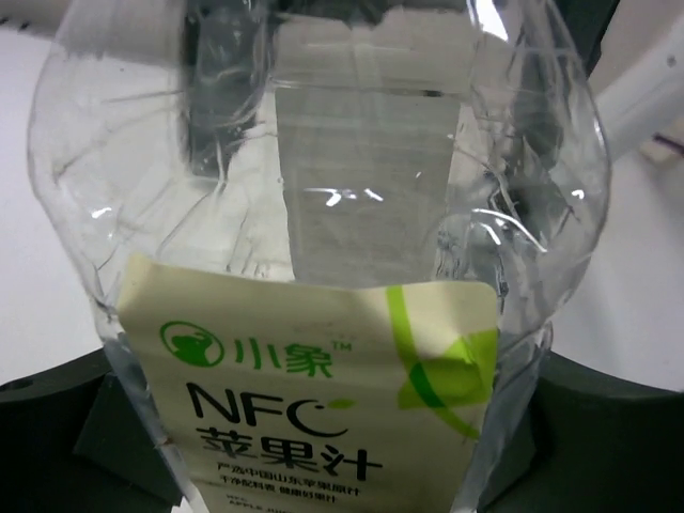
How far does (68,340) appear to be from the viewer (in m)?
0.438

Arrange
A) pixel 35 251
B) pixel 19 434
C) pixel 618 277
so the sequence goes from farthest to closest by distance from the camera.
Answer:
pixel 618 277
pixel 35 251
pixel 19 434

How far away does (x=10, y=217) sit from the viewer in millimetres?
485

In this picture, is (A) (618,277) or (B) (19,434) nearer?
(B) (19,434)

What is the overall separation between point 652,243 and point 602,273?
114 millimetres

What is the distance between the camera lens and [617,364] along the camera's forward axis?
55.3 cm

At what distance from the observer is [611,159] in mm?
422

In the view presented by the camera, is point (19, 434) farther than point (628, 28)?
No

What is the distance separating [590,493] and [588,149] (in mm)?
422

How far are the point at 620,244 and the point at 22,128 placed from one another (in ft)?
2.789

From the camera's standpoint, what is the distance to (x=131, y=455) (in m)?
0.089

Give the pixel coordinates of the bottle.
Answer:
(322, 192)

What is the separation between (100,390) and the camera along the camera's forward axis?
78mm

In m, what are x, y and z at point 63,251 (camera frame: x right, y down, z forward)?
(-0.326, -0.006, 0.479)

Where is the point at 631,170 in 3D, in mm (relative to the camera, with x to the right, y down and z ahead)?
(480, -146, 698)

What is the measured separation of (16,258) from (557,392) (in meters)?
0.568

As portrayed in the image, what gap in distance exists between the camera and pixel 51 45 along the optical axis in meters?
0.595

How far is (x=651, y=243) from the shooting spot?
631 mm
